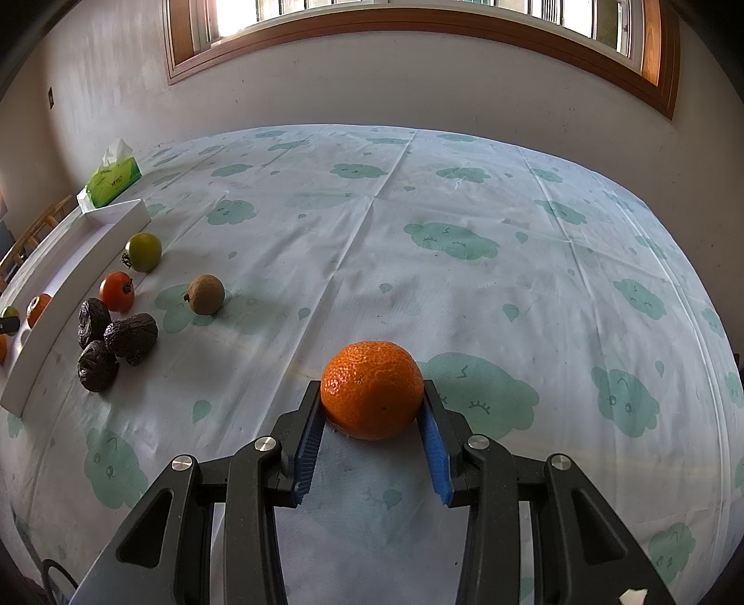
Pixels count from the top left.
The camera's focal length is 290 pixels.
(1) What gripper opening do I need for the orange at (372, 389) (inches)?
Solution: approximately 1.5 inches
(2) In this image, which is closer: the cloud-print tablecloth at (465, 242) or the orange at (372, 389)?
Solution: the orange
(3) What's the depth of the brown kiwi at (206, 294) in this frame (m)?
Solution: approximately 0.147 meters
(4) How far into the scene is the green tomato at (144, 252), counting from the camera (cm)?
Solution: approximately 17.6 centimeters
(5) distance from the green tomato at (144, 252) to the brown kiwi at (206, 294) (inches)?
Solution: approximately 4.0 inches
